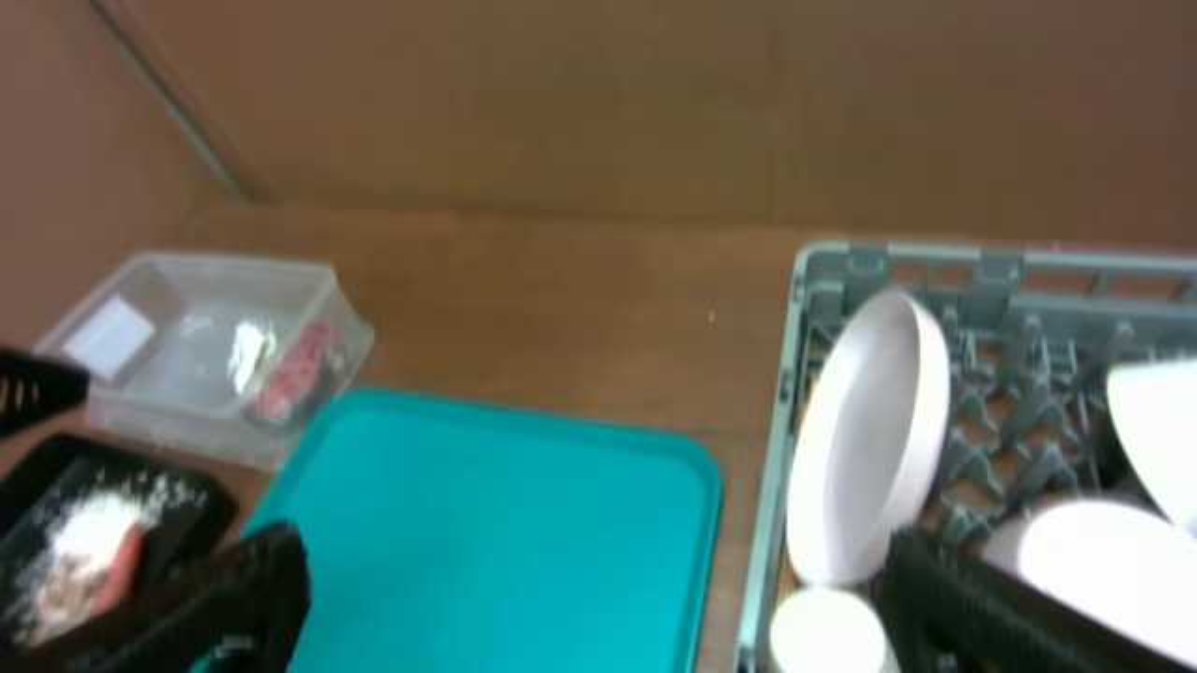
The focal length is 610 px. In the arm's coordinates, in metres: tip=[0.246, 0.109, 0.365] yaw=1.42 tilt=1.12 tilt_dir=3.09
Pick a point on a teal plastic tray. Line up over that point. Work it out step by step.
Teal plastic tray: at (509, 526)
Where the gripper would land: below the image
Offset right in the image ≈ -0.151 m
Offset up in the image ≈ 0.162 m
Image right, in the arm's axes = (cos(yaw), sin(yaw)) = (cos(1.42), sin(1.42)) = (0.150, 0.989)
Image up, in the arm's axes = (-sin(yaw), cos(yaw)) = (-0.989, 0.150)
Move = offset right × image right + offset up × image up = -0.151 × (0.150, 0.989) + 0.162 × (-0.989, 0.150) = (-0.183, -0.125) m
Target = tip + move = (0.246, 0.109) + (-0.183, -0.125) = (0.063, -0.016) m
Distance to move = √((-0.183)² + (-0.125)²) = 0.222 m
Lined up already (within 0.02 m)? 0.222 ≥ 0.02, so no
